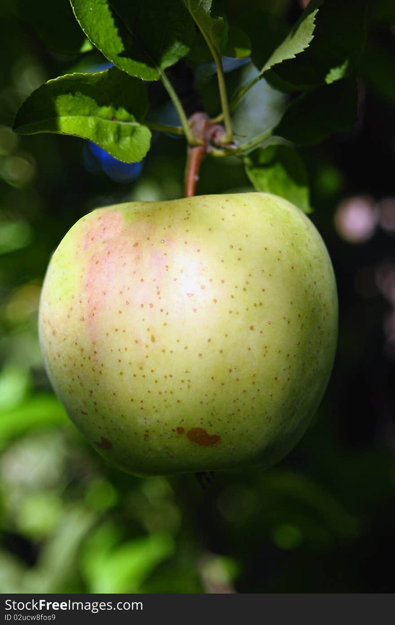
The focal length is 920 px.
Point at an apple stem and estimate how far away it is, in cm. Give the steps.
Pixel: (201, 150)
Opposite edges: (186, 197), (210, 119)
Size in the image = sqrt((210 - 186)^2 + (197 - 119)^2) = 82 px
Physical size ≈ 2.3 cm
Distance = focal length * physical size / size in the image = 920 * 2.3 / 82 = 25.8 cm
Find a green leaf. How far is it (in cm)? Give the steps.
Pixel: (91, 111)
Opposite edges: (24, 102), (141, 118)
Size in the image = sqrt((141 - 24)^2 + (118 - 102)^2) = 118 px
Physical size ≈ 3.0 cm
Distance = focal length * physical size / size in the image = 920 * 3.0 / 118 = 23.4 cm
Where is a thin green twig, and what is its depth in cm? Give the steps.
Pixel: (179, 110)
Opposite edges: (161, 70), (195, 145)
Size in the image = sqrt((195 - 161)^2 + (145 - 70)^2) = 82 px
Physical size ≈ 2.2 cm
Distance = focal length * physical size / size in the image = 920 * 2.2 / 82 = 24.7 cm
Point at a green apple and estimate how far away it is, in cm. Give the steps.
Pixel: (191, 330)
Opposite edges: (44, 360), (336, 300)
Size in the image = sqrt((336 - 44)^2 + (360 - 300)^2) = 298 px
Physical size ≈ 7.7 cm
Distance = focal length * physical size / size in the image = 920 * 7.7 / 298 = 23.8 cm
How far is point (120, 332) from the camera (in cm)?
23.4
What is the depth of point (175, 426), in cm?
23.5
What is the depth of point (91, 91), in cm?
23.4
